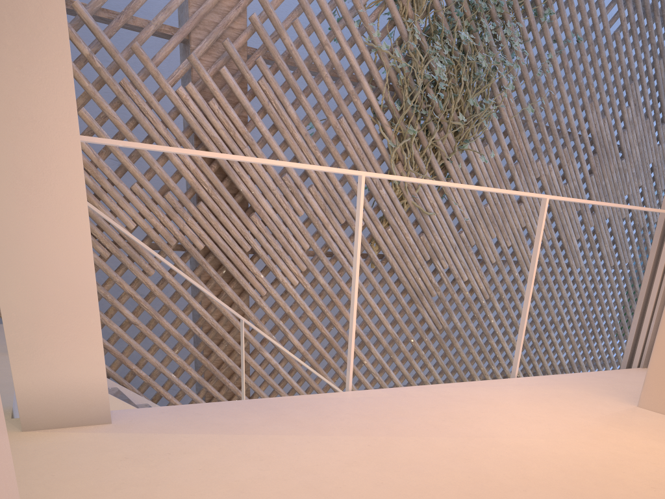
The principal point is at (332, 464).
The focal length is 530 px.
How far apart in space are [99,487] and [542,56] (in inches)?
140

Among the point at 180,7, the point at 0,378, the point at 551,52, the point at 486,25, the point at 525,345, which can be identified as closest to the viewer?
the point at 0,378

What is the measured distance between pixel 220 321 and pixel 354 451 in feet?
6.01

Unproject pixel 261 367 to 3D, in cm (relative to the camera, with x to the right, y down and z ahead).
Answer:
(-37, -50, 275)

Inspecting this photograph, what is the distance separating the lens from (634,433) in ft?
3.69

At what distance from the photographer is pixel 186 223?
7.61 ft

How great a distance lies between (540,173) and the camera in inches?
130

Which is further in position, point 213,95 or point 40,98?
point 213,95

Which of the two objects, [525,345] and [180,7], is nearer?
[180,7]

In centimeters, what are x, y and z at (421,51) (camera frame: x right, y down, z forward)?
(43, -201, 260)

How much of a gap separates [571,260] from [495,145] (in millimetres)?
1050

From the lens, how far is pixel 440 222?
3003 mm

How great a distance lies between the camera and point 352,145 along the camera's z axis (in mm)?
2564

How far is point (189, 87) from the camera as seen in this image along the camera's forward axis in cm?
210

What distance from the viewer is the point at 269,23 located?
3473mm

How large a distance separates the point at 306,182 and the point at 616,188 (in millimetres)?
2197

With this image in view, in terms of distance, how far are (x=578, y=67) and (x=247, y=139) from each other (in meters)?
2.24

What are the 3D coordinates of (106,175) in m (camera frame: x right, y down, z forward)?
(-0.86, -1.11, 2.05)

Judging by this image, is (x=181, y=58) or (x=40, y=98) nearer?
(x=40, y=98)

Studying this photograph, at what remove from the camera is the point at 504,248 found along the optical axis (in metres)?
3.34

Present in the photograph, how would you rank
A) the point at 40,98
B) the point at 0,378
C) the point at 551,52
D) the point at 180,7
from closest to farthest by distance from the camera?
1. the point at 40,98
2. the point at 0,378
3. the point at 180,7
4. the point at 551,52

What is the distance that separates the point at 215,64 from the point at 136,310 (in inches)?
40.8

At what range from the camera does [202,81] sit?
2165mm
